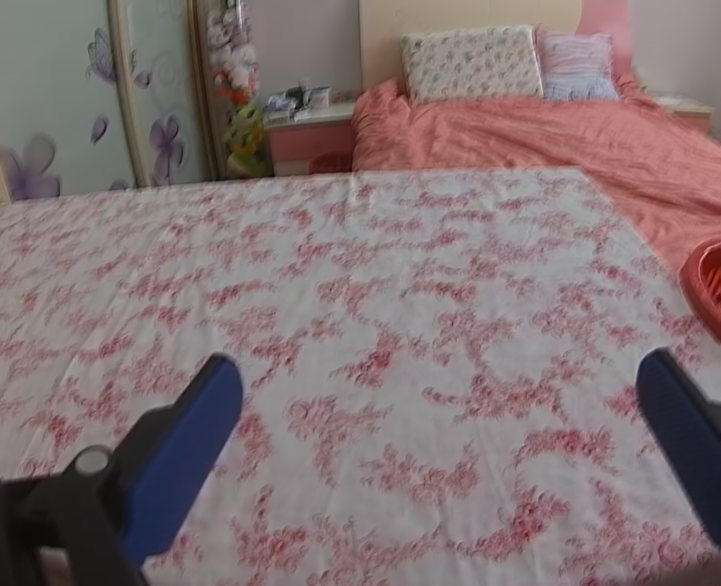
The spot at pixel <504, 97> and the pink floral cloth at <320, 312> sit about 2.0 m from each other.
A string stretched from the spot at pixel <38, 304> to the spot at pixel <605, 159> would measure 1.6 m.
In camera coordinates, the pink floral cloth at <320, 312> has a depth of 0.4 m.
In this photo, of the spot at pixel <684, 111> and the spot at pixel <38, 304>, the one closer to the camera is the spot at pixel <38, 304>.
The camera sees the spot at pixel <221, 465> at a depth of 0.3 m.
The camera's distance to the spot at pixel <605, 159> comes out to 1.4 m.
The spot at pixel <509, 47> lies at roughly 2.0 m from the camera.
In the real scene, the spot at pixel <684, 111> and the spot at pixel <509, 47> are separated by 1.0 m, point to point.
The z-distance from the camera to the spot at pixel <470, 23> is 2.1 m.
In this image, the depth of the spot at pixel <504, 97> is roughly 2.0 m.
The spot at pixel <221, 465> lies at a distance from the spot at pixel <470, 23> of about 2.4 m.
